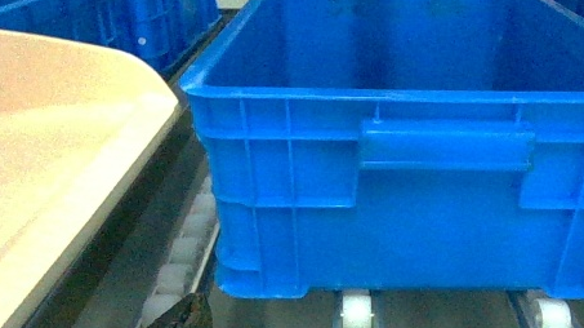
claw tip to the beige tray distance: 25.8cm.
